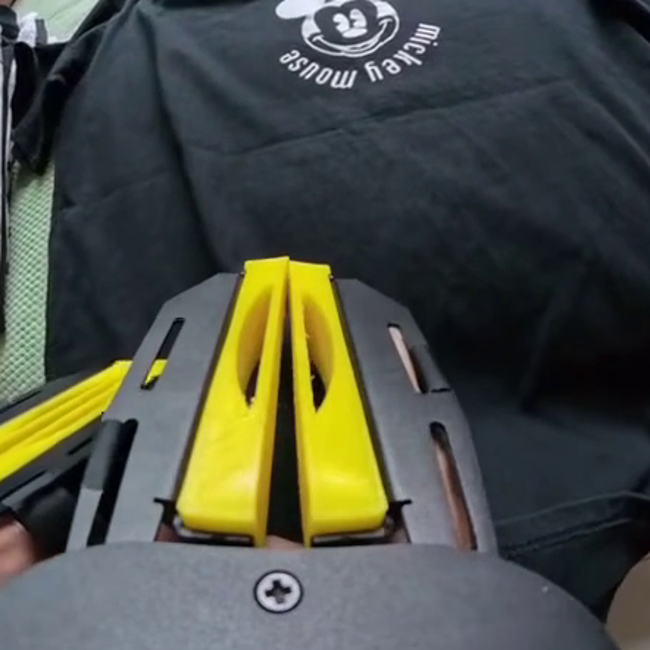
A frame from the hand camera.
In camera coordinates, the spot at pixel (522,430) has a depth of 19.2cm.
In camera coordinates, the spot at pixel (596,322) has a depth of 18.4cm.
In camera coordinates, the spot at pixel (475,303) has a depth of 19.9cm.
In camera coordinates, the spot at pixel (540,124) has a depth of 20.8cm.
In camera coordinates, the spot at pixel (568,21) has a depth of 21.9cm.
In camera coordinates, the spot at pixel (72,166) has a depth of 28.3cm.
